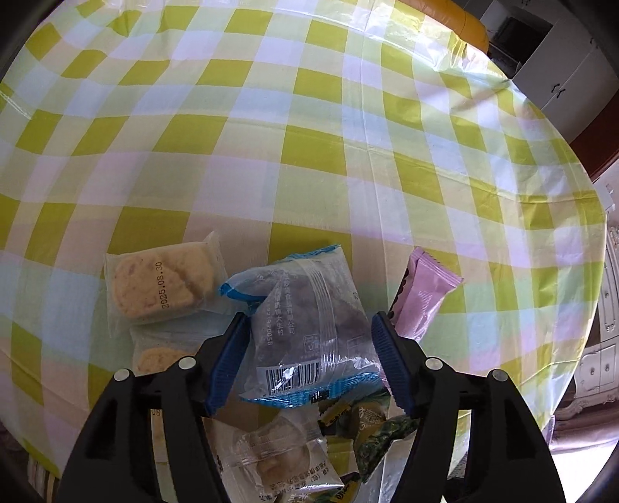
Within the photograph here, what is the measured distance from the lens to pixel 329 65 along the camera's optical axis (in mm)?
234

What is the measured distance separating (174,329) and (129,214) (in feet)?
0.293

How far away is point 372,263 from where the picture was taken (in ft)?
0.546

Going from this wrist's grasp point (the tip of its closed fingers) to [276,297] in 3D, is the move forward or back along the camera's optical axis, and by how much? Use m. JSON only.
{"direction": "back", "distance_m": 0.024}

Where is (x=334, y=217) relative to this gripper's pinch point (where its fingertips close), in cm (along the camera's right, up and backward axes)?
(1.8, 6.4, -4.2)

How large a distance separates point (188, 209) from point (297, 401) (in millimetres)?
136

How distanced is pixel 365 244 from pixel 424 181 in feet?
0.384

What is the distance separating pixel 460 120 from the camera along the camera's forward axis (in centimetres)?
26.1

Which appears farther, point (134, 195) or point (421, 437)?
point (134, 195)

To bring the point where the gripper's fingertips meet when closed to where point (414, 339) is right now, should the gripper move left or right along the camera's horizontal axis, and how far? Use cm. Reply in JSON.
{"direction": "right", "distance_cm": 6.1}

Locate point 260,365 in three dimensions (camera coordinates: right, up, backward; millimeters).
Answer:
(-21, -46, -94)

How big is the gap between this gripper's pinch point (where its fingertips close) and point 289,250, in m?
0.048

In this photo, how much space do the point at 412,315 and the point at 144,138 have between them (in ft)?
0.831

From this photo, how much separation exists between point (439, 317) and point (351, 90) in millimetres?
267

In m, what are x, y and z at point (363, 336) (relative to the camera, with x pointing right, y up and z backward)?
(0.026, -0.039, -0.111)

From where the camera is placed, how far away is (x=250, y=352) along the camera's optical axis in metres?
0.107

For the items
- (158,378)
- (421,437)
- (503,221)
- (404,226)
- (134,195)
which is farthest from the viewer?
(503,221)

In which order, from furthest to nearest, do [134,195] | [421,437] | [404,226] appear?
[404,226], [134,195], [421,437]

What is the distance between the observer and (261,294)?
11.1 centimetres

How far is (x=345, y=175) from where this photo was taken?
19.2cm

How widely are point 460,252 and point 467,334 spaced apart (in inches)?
3.11

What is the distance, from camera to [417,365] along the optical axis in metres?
0.076

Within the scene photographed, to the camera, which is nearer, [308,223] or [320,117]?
[308,223]

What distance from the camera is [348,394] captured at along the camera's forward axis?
0.126 meters

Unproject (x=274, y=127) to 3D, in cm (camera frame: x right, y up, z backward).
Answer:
(-3.3, 12.0, -19.5)

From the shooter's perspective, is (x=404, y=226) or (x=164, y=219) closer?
(x=164, y=219)

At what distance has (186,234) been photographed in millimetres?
139
